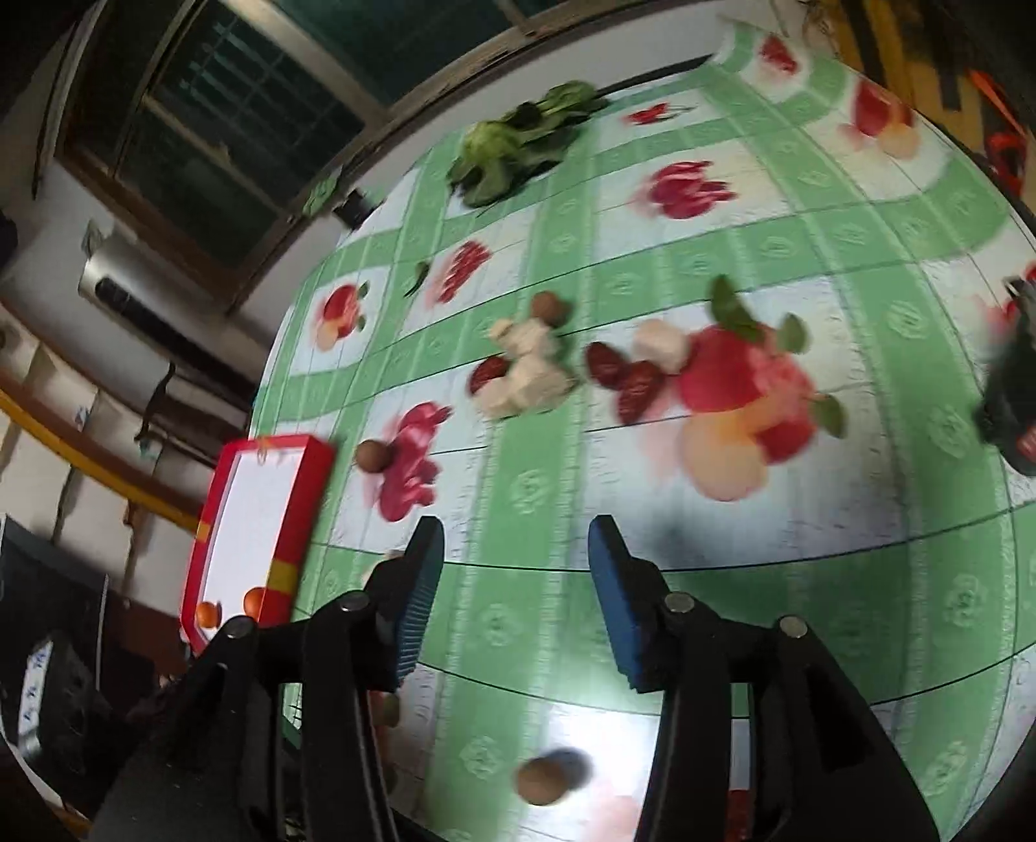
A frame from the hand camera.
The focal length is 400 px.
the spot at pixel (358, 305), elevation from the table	17mm
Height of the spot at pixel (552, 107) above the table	42mm
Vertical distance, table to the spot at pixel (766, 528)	0mm
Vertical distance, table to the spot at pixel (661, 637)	73mm
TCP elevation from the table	51mm
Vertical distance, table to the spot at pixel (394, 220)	43mm
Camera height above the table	159mm
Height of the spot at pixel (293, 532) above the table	23mm
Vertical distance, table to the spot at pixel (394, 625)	103mm
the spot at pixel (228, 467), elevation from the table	34mm
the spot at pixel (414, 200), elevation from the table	42mm
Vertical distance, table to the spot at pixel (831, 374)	0mm
